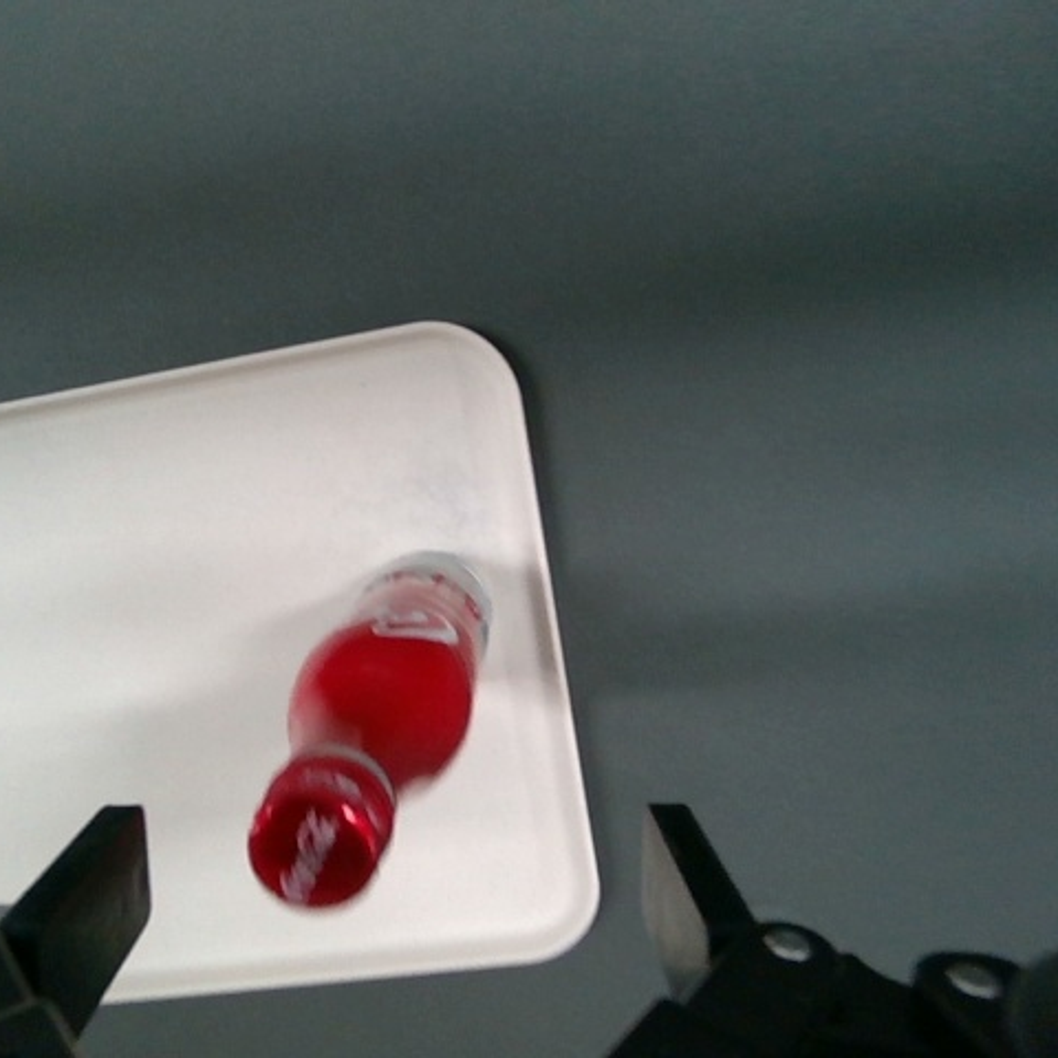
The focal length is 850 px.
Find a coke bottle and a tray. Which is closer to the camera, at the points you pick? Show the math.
Coke bottle: at (369, 748), depth ≈ 20.0 cm
Tray: at (58, 598), depth ≈ 35.9 cm
Compare the depths: 20.0 < 35.9
Answer: coke bottle
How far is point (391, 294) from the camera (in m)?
0.328
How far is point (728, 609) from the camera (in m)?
0.337
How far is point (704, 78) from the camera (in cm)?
30.7
